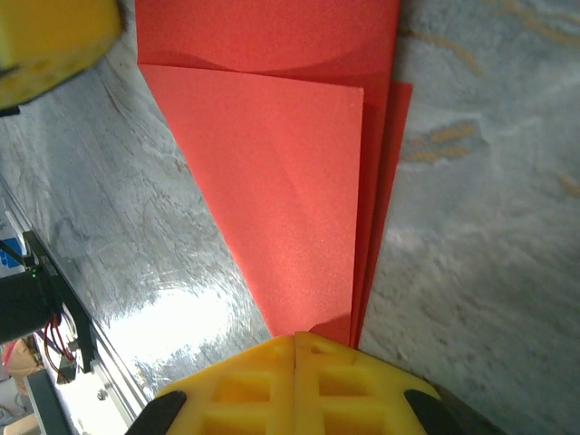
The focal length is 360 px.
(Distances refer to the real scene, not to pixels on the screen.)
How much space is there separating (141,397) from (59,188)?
16.3 centimetres

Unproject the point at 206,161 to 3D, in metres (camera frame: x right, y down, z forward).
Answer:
(-0.026, -0.017, 0.107)

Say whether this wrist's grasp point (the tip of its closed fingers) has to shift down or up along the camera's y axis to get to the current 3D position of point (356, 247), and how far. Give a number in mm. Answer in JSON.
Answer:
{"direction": "up", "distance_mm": 29}

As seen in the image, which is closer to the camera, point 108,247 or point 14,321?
point 108,247

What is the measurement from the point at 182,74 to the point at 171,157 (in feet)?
0.100

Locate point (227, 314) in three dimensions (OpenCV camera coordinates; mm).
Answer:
(-22, 34, 122)

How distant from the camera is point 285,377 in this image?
0.068 m

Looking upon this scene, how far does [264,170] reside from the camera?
88 millimetres

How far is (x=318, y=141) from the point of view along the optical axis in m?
0.073

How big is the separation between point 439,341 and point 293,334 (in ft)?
0.135

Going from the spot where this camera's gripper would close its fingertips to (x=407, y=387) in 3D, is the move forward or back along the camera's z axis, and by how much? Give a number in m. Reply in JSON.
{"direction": "back", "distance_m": 0.029}

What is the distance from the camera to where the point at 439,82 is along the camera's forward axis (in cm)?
5.5

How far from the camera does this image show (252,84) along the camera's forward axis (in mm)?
84

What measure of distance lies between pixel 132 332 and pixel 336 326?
0.172m

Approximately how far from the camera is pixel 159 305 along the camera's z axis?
168 millimetres

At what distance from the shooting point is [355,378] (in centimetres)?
7.1

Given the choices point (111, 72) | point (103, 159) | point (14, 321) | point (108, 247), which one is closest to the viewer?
point (111, 72)

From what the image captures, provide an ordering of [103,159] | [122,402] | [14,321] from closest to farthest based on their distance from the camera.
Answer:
[103,159] → [122,402] → [14,321]

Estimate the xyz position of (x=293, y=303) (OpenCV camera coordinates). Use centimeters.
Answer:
(0.0, 2.2, 9.2)

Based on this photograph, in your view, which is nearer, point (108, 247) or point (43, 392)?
point (108, 247)

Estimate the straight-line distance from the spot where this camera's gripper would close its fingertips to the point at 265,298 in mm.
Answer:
17

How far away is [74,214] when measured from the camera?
24.8cm

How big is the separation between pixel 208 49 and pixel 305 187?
0.048 meters

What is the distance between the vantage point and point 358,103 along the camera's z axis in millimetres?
65

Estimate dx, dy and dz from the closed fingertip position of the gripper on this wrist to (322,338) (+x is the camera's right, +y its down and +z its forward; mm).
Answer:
(6, -6, -8)

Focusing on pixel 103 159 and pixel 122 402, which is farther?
pixel 122 402

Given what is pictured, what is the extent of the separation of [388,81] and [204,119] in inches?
2.33
